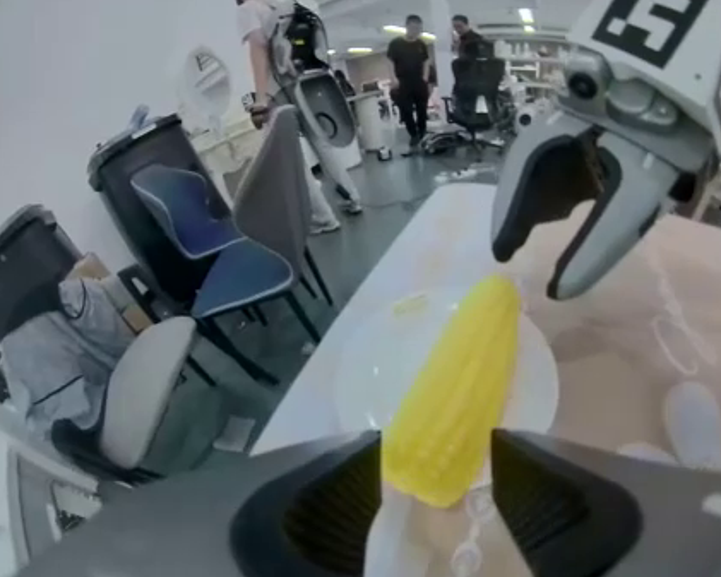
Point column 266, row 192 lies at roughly 2.0 ft from the camera.
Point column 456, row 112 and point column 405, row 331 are 10.4 ft apart.
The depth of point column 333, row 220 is 6.9 ft.
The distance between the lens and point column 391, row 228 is 6.4 ft.
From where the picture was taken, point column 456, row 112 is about 8.1 ft away.
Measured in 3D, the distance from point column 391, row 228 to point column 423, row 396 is 6.2 ft.
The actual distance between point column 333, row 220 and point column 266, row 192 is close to 5.1 ft.
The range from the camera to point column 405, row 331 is 0.7 ft.
